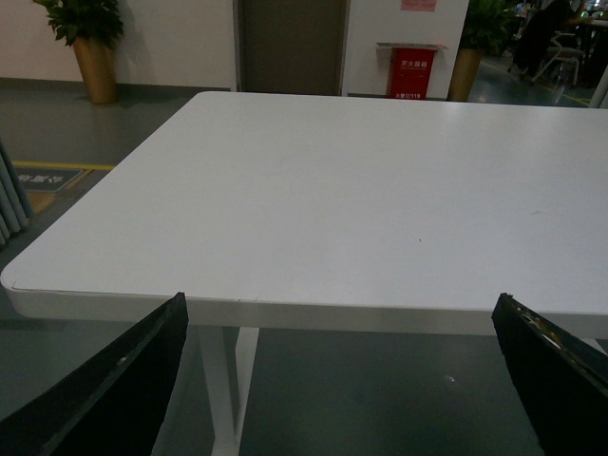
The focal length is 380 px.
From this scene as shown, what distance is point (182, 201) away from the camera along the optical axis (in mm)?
382

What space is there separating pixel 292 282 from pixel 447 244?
14.5 cm

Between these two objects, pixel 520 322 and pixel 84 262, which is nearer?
pixel 520 322

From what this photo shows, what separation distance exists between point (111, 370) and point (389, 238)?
11.33 inches

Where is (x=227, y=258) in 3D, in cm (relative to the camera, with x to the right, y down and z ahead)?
(-6.1, 2.0, 30.2)

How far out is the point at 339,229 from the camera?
0.34 metres

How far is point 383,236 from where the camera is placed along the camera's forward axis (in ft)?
1.11

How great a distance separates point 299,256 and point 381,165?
22.6 cm

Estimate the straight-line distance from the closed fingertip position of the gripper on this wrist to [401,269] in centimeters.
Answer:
20.7

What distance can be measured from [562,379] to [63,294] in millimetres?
290

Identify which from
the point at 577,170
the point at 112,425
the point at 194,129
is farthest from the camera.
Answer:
the point at 194,129

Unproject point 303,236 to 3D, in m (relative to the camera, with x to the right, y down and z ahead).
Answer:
(0.000, 0.002, 0.334)

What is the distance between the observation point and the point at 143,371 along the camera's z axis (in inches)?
3.07

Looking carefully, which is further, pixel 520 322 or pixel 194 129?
pixel 194 129

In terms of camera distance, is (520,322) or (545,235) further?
(545,235)

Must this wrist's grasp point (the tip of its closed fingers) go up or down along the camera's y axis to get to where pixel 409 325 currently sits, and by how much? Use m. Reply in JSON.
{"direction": "down", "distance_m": 0.044}

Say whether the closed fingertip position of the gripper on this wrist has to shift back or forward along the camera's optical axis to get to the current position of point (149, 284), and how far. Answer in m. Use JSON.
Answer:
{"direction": "forward", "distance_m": 0.172}

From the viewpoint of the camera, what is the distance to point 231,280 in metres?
0.28

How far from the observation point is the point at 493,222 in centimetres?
36.6

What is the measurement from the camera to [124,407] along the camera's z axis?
0.07 metres

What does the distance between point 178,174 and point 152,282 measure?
7.87 inches

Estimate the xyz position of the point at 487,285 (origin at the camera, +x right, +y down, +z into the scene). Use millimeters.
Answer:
(138, 39, 284)

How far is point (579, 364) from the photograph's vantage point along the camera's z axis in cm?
7.3

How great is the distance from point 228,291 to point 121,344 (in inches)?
7.62

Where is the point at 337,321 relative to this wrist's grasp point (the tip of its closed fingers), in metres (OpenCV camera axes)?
(0.015, 0.041, 0.166)

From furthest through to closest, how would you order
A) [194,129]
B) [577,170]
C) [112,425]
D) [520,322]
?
[194,129]
[577,170]
[520,322]
[112,425]

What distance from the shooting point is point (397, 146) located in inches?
21.48
